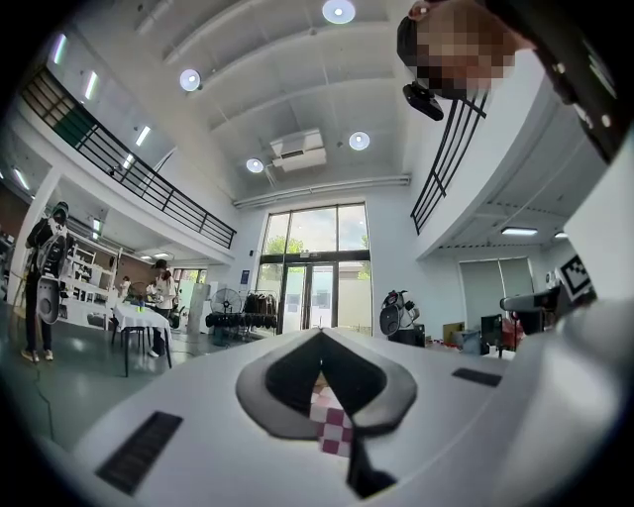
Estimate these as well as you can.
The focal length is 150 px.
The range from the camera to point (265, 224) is 5.19 m.
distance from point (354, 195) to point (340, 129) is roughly 2.07 m
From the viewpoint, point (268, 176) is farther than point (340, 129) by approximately 0.96 m.
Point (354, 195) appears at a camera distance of 4.49 m.
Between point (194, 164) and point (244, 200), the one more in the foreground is point (194, 164).
